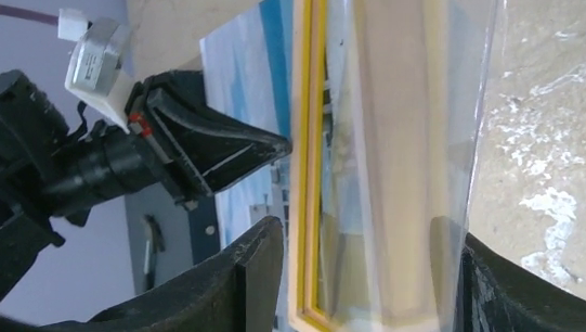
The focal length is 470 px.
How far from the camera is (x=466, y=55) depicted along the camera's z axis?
0.292 metres

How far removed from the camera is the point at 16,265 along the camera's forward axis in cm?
39.9

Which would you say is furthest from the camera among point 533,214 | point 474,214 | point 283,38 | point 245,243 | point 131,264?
point 131,264

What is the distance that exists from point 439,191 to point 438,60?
0.295ft

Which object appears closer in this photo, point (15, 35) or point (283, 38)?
point (283, 38)

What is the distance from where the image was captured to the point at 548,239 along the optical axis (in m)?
0.253

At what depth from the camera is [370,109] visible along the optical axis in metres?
0.367

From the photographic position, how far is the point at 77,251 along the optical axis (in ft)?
2.841

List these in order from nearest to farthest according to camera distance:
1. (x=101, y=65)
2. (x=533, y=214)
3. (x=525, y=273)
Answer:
(x=525, y=273), (x=533, y=214), (x=101, y=65)

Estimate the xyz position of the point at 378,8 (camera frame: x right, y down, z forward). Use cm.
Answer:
(6.5, -12.0, 35.4)

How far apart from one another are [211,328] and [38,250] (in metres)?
0.375

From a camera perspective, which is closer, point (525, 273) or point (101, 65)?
point (525, 273)

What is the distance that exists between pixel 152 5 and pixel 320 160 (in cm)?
50.1

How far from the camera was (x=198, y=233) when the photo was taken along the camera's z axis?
23.89 inches

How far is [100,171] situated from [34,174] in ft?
0.168

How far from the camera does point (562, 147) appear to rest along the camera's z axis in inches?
9.53

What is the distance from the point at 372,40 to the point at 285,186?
7.07 inches

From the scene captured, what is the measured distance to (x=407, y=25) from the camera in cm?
32.9

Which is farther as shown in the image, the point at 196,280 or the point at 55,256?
the point at 55,256

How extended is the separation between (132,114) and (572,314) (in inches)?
13.90

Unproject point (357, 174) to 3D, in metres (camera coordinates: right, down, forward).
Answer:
(0.054, 0.007, 0.383)

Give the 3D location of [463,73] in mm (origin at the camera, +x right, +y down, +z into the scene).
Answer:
(110, -60, 295)

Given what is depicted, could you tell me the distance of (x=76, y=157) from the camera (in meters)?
0.403
